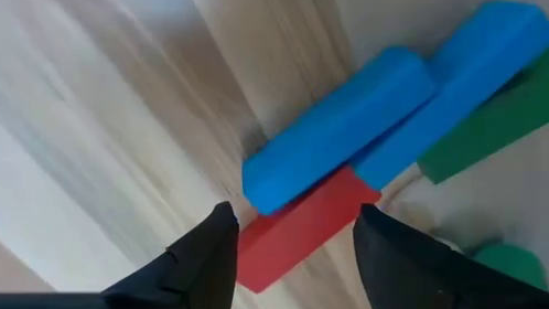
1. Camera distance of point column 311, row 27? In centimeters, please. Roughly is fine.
13
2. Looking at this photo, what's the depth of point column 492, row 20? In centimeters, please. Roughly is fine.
12
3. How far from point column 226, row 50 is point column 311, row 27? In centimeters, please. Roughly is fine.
3
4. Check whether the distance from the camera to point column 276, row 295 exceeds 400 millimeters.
No
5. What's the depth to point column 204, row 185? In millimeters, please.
156
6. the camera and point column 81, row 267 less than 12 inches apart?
Yes
